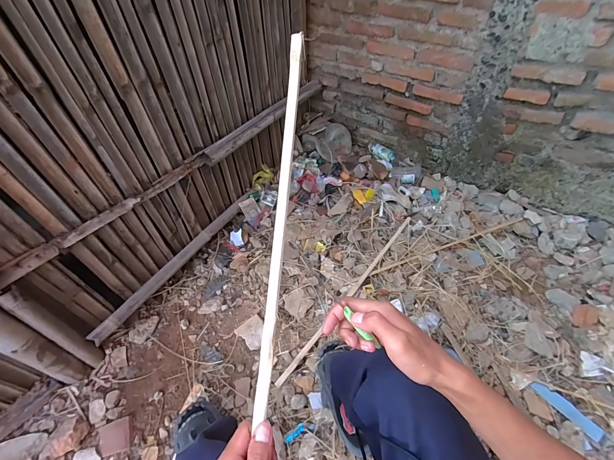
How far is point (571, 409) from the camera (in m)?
0.871
